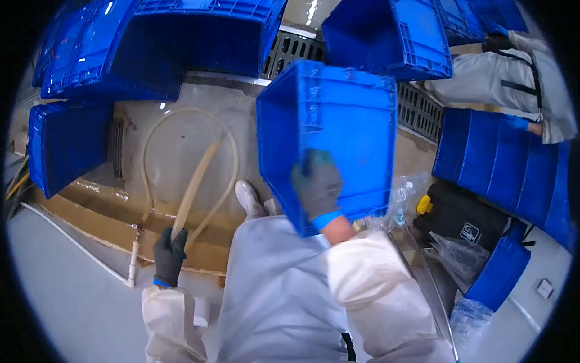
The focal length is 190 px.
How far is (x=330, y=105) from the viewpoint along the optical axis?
35.7 cm

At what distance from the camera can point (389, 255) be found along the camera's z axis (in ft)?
0.899

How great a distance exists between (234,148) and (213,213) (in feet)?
1.126

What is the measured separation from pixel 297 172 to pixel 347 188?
0.141 m

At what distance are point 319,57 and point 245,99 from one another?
46.4cm

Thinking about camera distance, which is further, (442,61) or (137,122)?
(137,122)

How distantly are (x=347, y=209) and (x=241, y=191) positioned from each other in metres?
0.627

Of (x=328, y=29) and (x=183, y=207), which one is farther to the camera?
(x=328, y=29)

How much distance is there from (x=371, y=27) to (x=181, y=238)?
4.533 feet

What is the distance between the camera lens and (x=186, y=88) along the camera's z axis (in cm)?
76.5

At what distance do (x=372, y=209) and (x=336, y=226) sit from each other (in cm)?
19.4

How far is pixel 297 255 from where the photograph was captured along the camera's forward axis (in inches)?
21.77

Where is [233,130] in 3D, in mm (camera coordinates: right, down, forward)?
(-276, -251, 887)

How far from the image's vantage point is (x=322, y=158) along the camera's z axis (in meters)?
0.331

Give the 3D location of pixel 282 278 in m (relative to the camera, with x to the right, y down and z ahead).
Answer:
(-0.022, 0.268, 0.480)

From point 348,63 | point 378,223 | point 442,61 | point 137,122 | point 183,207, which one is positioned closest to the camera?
point 183,207

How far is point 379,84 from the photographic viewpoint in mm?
379

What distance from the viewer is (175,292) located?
26.4 centimetres

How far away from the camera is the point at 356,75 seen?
35.3cm

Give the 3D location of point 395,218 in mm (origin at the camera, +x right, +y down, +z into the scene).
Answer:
(660, 230, 1047)

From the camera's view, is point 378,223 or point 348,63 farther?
point 378,223

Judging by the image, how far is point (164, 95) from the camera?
2.455 feet

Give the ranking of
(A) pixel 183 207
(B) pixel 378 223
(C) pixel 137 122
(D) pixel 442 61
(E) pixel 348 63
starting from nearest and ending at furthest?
(A) pixel 183 207
(D) pixel 442 61
(C) pixel 137 122
(E) pixel 348 63
(B) pixel 378 223
